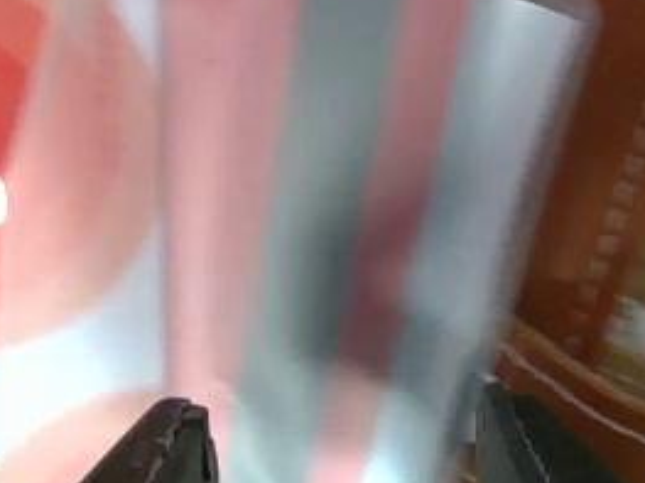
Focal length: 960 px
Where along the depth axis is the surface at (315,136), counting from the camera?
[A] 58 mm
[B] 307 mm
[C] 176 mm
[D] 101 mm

[D]

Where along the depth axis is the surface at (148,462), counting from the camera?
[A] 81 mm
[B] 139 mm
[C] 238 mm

[A]

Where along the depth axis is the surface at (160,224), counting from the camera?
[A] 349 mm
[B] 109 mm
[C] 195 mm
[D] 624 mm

[B]

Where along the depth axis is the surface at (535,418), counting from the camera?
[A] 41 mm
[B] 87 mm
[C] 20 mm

[B]

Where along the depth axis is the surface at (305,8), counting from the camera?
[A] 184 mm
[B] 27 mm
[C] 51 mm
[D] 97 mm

[D]

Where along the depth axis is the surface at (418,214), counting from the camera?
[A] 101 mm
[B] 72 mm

[A]

